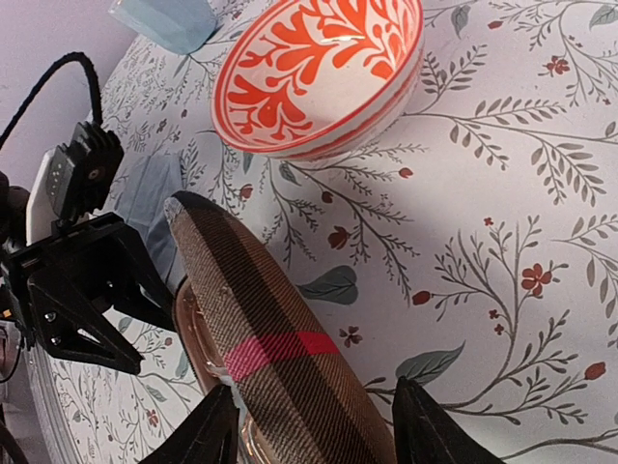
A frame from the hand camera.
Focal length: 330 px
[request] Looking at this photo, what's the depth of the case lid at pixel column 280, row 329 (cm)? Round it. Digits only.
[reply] 9
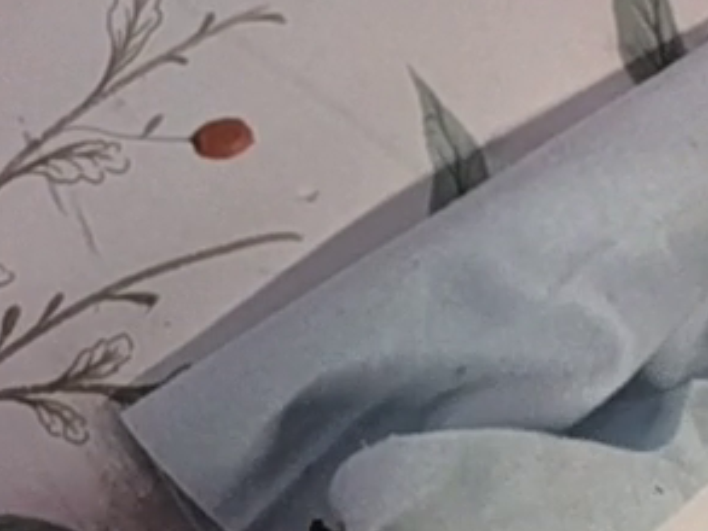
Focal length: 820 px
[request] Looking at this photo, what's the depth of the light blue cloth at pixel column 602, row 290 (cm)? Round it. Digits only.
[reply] 12
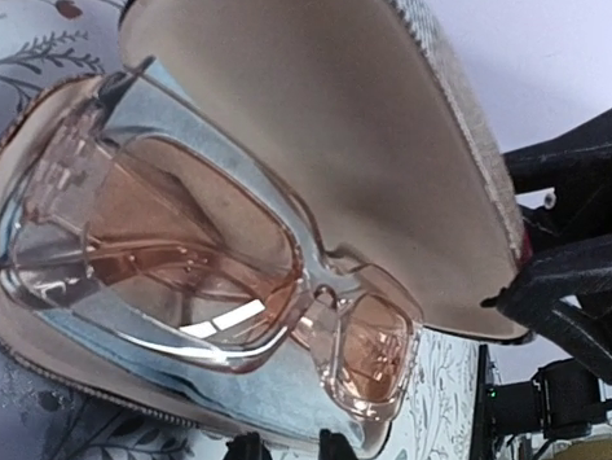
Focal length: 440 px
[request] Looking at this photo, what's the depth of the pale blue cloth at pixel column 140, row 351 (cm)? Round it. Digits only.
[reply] 7
